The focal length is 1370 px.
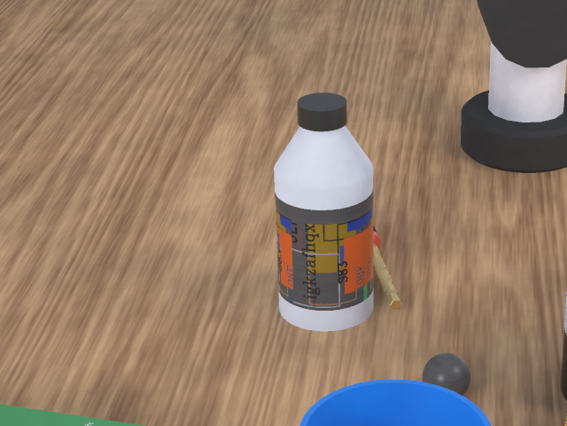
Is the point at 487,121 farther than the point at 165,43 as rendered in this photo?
No

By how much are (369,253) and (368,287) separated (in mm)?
23

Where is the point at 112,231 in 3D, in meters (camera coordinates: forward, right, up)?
(0.996, -0.124, -0.013)

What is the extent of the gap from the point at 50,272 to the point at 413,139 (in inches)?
13.28

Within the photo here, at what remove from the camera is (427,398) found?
2.162 feet

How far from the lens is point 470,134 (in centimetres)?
107.4

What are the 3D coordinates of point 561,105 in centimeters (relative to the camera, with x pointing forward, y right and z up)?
(106.9, 21.6, 8.4)

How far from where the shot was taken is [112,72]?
1.288 meters

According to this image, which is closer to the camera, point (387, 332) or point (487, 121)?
point (387, 332)

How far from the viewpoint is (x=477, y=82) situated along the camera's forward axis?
4.054 feet

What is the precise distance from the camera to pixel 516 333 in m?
0.854

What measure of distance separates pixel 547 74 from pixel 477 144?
76mm

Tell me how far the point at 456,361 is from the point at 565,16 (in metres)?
0.343

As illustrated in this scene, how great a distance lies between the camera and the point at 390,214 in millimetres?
1006

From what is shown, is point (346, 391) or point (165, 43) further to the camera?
point (165, 43)

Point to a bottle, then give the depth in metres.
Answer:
[324,220], 0.828 metres

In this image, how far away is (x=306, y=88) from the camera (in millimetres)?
1236

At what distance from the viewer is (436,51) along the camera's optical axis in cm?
131.1
